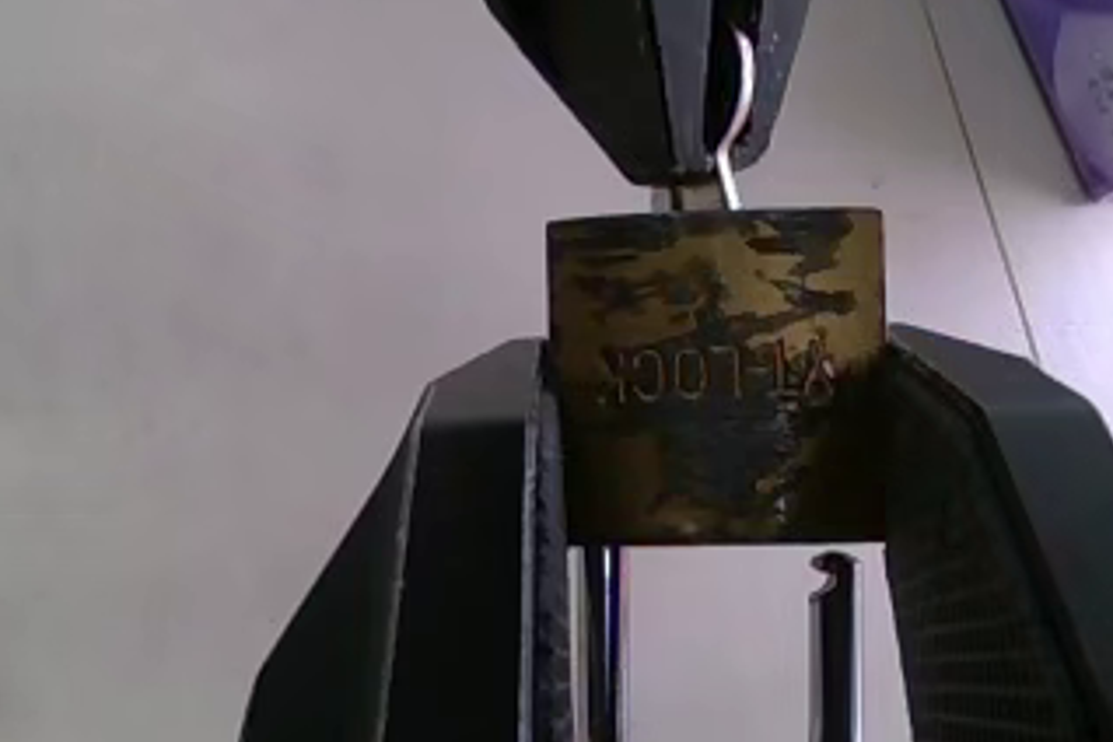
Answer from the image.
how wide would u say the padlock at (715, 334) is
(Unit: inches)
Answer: 0.8 inches
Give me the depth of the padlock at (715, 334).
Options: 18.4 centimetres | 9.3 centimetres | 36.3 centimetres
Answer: 9.3 centimetres
